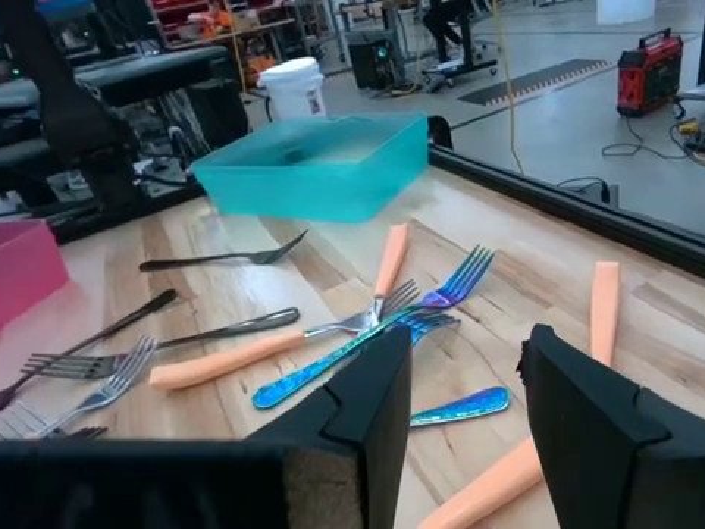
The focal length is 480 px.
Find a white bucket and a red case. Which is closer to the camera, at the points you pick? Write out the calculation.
White bucket: at (295, 85), depth ≈ 357.8 cm
Red case: at (648, 72), depth ≈ 320.4 cm
Depths: 320.4 < 357.8
Closer: red case
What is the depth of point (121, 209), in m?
0.649
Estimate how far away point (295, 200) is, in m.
0.535
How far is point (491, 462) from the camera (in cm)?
24.7
